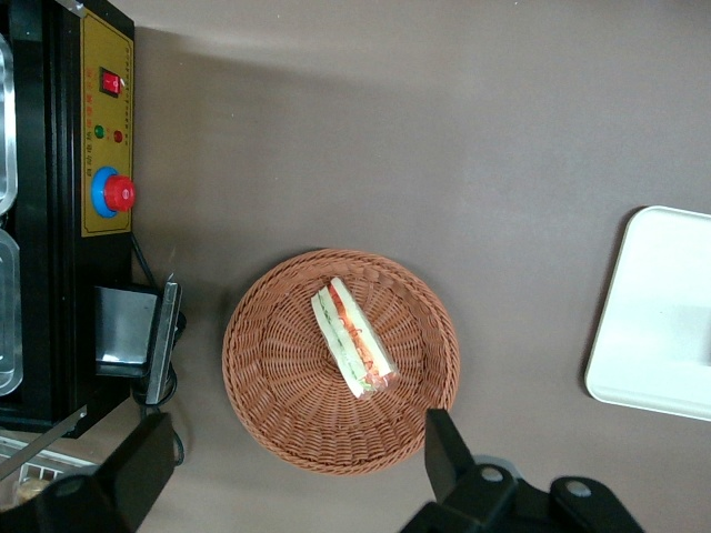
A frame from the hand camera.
To move the red button @ x=119, y=191 farther from the frame's centre, would a right or left pan of the camera help?
=> right
Scanning the camera image from right to left, does the red button @ x=119, y=191 show up earlier than the gripper?
=> no
